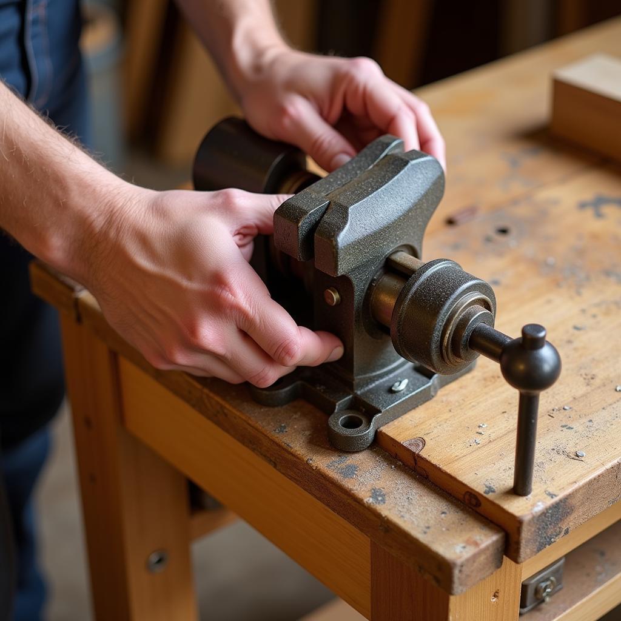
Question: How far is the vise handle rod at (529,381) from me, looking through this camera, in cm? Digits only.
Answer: 79.6

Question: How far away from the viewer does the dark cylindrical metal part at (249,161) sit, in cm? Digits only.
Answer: 101.7

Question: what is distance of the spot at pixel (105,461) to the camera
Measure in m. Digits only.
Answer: 1.168

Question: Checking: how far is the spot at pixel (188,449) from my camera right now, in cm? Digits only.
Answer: 104.9

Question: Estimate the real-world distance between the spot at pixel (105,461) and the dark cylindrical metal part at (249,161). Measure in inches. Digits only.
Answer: 12.0

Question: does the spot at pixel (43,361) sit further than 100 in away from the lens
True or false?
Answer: false

